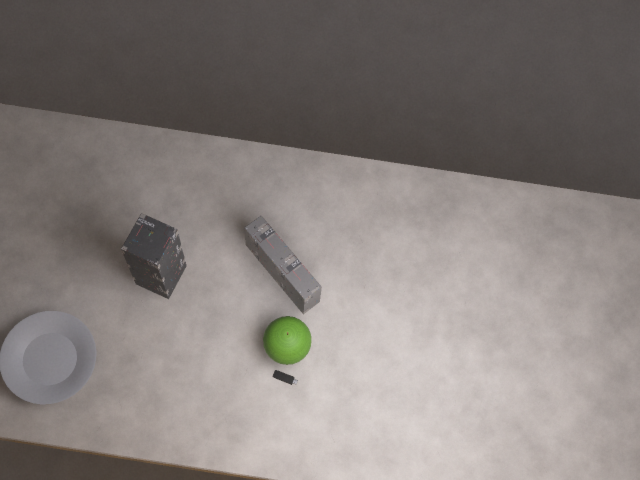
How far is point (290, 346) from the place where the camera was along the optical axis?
67.15 inches

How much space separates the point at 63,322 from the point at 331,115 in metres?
1.086

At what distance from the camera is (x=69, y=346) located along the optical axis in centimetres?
176.1

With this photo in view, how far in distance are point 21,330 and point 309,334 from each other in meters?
0.494

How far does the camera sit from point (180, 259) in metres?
1.759

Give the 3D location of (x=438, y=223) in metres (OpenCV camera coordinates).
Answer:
(0.216, -0.030, 1.871)

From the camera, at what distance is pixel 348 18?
8.966 ft

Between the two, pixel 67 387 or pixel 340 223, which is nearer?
pixel 67 387

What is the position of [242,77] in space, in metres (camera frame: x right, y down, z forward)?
(-0.201, -0.421, 2.658)

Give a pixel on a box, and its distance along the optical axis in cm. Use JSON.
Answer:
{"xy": [154, 255], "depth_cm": 163.5}

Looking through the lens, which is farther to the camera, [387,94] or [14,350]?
[387,94]

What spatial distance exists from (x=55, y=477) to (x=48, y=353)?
64.0cm

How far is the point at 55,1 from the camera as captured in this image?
106.95 inches

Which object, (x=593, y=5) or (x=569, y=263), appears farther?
(x=593, y=5)

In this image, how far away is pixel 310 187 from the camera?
1.887 metres

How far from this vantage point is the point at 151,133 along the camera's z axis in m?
1.913

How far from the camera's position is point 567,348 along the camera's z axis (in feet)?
5.898

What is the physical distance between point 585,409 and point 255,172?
721 mm
